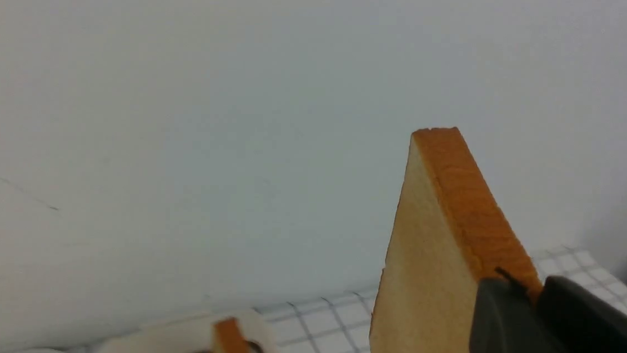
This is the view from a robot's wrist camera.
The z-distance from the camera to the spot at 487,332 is 4.0 in.
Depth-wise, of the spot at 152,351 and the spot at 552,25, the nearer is the spot at 152,351.
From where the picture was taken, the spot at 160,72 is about 16.7 in away.
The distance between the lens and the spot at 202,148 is 19.1 in.
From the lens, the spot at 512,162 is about 26.9 in away.
